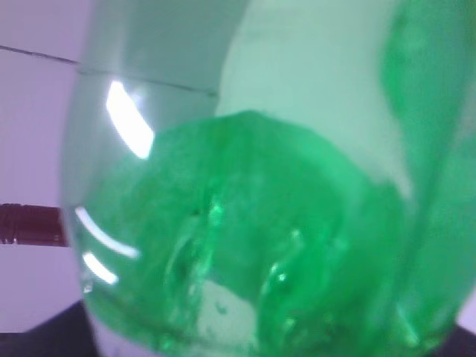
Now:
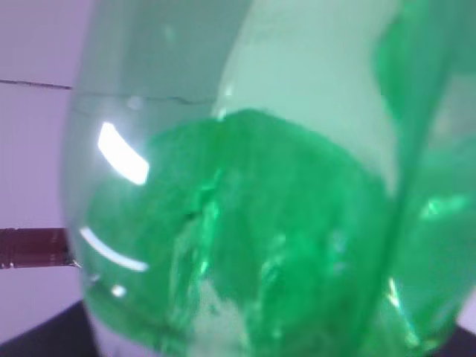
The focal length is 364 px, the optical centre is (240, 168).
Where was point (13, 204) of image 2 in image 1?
[17, 176]
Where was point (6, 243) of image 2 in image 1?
[11, 218]
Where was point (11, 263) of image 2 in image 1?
[14, 239]
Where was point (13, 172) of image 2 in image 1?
[20, 144]
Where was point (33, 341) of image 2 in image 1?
on the gripper
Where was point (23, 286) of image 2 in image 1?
[18, 259]
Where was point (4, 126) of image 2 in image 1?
[16, 96]
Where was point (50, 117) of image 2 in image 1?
[64, 93]
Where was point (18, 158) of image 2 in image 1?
[27, 130]
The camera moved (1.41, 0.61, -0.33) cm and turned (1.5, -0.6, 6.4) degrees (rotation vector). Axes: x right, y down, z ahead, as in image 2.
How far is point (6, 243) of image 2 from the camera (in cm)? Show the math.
Match in image 1: (11, 218)
Lens distortion: small
Without the rotation = (11, 218) rotated by (-1.5, 0.6, -6.4) degrees = (23, 252)
Shift in x = 23 - 6 = 17 px
Pixels from centre = 23 - 240 = -217 px
Depth = (focal length * move right - pixels from centre * move ahead) / shift = (364 * 1.41 - (-217) * (-0.33)) / 17 = (513.24 - 71.61) / 17 = 441.63 / 17 = 26.0 cm
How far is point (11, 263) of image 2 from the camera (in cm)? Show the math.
Match in image 1: (14, 239)
Lens distortion: small
Without the rotation = (14, 239) rotated by (-1.5, 0.6, -6.4) degrees = (28, 273)
Shift in x = 28 - 11 = 17 px
Pixels from centre = 28 - 240 = -212 px
Depth = (focal length * move right - pixels from centre * move ahead) / shift = (364 * 1.41 - (-212) * (-0.33)) / 17 = (513.24 - 69.96) / 17 = 443.28 / 17 = 26.1 cm
